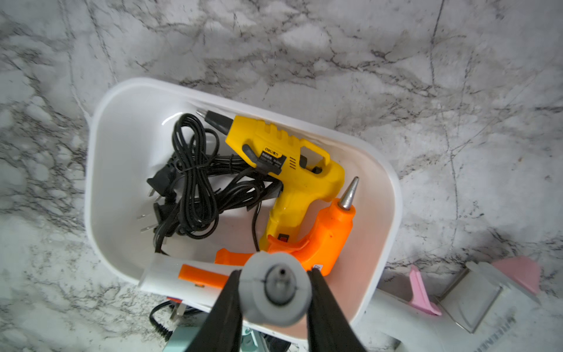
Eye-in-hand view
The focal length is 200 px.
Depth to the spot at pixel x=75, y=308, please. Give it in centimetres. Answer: About 26.6 cm.
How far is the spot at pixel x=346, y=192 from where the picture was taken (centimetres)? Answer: About 15.2 cm.
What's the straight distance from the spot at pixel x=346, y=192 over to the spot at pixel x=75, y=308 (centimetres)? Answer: About 37.8 cm.
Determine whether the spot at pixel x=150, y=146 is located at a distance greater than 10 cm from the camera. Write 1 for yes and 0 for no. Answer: 1
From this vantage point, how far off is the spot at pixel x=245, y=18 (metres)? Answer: About 0.190 m.
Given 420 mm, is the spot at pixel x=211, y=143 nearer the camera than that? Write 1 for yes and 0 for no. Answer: 1
